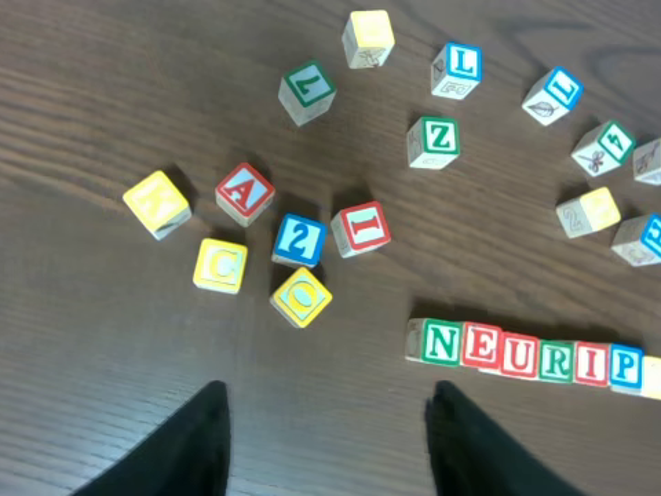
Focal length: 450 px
### Distance of the yellow cube @ (219,270) from the lens?
The yellow cube @ (219,270) sits about 11.3 inches away.

### From this photo, how wide is the yellow cube @ (219,270)?
I'd say 1.2 inches.

